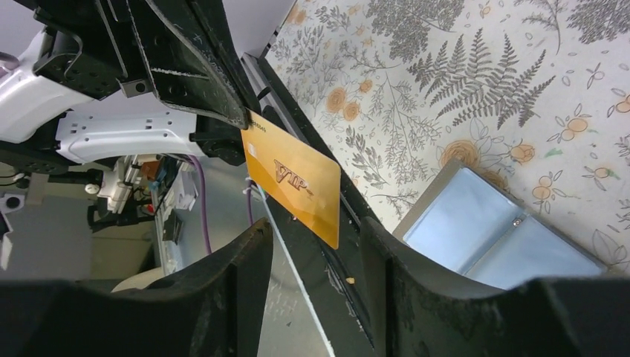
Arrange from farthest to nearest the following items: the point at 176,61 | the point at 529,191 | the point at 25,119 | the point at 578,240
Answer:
1. the point at 25,119
2. the point at 529,191
3. the point at 578,240
4. the point at 176,61

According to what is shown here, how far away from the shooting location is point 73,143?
0.431m

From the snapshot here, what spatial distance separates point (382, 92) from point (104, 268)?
266.0 centimetres

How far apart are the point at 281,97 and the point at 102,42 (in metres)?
0.343

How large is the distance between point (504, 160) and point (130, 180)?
52.56 inches

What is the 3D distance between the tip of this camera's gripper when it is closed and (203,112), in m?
0.104

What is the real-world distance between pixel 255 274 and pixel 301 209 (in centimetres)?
6.8

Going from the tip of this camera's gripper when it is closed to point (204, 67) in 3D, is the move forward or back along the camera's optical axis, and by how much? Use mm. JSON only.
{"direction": "forward", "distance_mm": 29}

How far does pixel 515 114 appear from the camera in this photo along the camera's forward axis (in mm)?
295

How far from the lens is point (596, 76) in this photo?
0.257 meters

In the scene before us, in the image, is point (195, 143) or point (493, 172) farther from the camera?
point (195, 143)

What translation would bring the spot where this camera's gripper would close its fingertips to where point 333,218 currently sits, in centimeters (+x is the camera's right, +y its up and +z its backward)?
(0.8, 0.1, -0.4)

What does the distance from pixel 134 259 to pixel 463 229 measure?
2.838 metres

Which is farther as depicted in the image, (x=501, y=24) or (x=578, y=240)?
(x=501, y=24)

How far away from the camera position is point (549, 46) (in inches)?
11.20

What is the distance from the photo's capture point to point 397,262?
0.290 feet

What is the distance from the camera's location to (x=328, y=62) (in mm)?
505

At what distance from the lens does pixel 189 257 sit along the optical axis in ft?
2.483

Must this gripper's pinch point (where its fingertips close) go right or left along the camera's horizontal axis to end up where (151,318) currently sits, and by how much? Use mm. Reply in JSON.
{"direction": "left", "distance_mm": 24}

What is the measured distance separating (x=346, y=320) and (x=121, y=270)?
2.614 m

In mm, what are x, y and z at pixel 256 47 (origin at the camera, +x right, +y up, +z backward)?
(-139, 305, -725)

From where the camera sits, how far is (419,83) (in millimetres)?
378

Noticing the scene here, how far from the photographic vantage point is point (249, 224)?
0.592m

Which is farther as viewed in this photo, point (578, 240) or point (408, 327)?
point (578, 240)

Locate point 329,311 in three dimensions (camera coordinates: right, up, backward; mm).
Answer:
(15, -166, -412)

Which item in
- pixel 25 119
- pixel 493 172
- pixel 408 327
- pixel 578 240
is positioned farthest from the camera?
pixel 25 119

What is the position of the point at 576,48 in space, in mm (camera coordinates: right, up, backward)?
(219, 113, -270)
